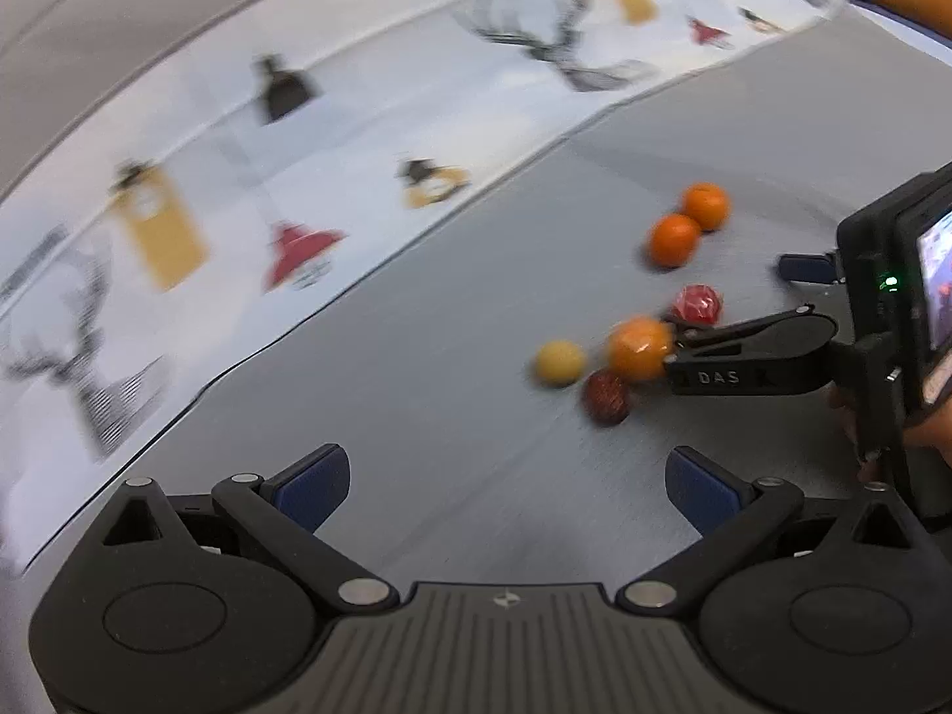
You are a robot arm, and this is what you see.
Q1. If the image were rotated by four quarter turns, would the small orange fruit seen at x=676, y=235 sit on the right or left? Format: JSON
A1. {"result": "right"}

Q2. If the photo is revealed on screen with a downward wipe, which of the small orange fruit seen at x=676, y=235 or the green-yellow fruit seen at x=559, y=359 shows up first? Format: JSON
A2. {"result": "the small orange fruit"}

